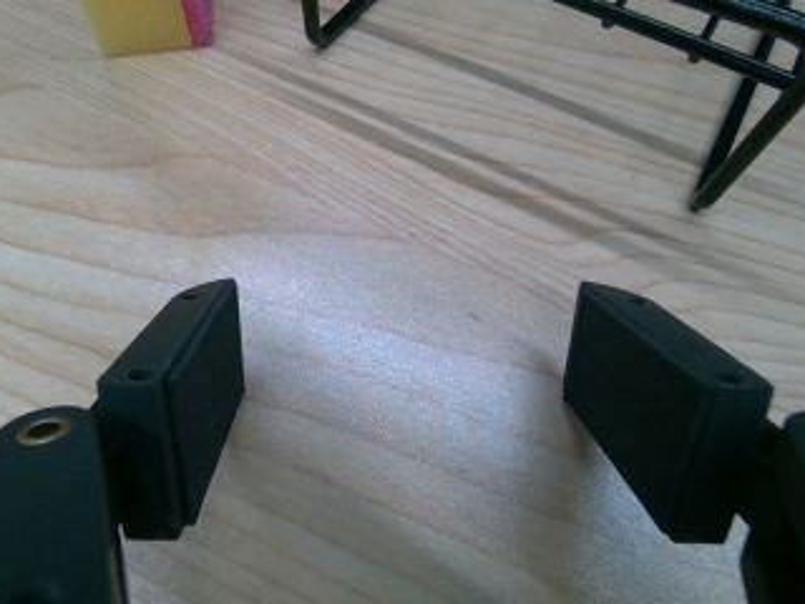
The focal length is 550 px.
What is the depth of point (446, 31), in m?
0.158
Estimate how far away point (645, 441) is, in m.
0.073
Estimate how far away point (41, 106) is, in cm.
14.3
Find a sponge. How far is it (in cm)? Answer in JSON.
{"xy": [142, 26], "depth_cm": 14.6}
